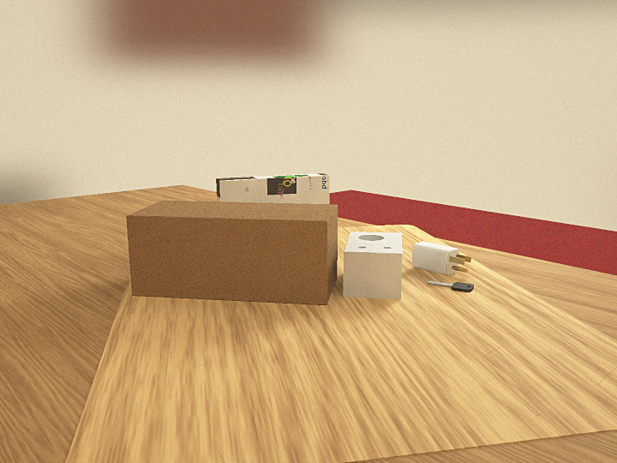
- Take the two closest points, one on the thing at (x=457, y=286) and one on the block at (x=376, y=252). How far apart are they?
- around 28 mm
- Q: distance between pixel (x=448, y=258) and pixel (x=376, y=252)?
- around 116 mm
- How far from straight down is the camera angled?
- around 77 degrees
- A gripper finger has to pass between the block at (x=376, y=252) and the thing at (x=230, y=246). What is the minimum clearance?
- around 11 mm
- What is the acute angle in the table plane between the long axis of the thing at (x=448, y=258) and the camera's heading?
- around 43 degrees
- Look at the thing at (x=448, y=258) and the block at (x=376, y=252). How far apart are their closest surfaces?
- around 25 mm
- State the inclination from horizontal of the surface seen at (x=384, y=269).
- around 90 degrees
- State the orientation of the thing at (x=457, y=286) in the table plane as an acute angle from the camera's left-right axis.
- around 27 degrees
